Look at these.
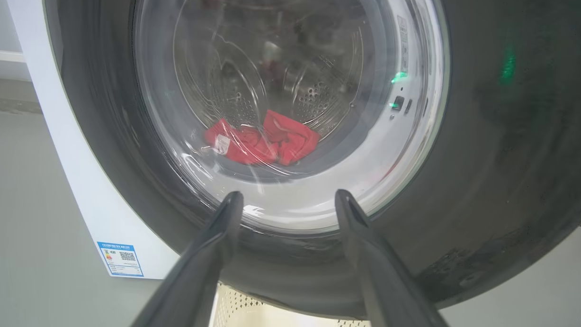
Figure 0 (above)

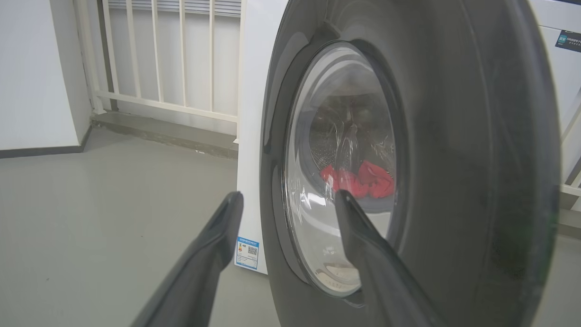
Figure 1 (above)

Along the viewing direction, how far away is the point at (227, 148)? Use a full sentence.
The point at (227, 148) lies at roughly 118.5 centimetres from the camera.
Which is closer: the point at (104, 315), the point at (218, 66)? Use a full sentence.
Out of the point at (104, 315) and the point at (218, 66), closest to the camera is the point at (104, 315).
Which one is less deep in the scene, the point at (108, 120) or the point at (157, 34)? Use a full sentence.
Between the point at (108, 120) and the point at (157, 34), the one closer to the camera is the point at (157, 34).
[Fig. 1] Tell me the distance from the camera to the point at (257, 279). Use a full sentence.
The depth of the point at (257, 279) is 65.8 centimetres.
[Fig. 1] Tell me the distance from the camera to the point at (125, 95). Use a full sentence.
In camera coordinates, the point at (125, 95) has a depth of 115.0 centimetres.
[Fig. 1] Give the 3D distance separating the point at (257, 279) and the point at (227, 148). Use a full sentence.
The Euclidean distance from the point at (257, 279) to the point at (227, 148) measures 70.4 centimetres.
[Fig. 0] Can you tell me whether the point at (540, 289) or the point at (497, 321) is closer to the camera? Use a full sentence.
Of the point at (540, 289) and the point at (497, 321), the lower depth value goes to the point at (497, 321).
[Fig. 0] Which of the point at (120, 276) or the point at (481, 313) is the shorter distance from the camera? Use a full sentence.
Of the point at (120, 276) and the point at (481, 313), the lower depth value goes to the point at (120, 276).
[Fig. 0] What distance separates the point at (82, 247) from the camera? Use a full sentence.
The point at (82, 247) appears at a camera distance of 52.5 centimetres.
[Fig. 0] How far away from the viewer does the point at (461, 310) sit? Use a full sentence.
The point at (461, 310) is at a depth of 52.7 centimetres.
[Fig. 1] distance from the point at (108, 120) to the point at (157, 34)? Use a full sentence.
The point at (108, 120) and the point at (157, 34) sit about 55.0 centimetres from each other.
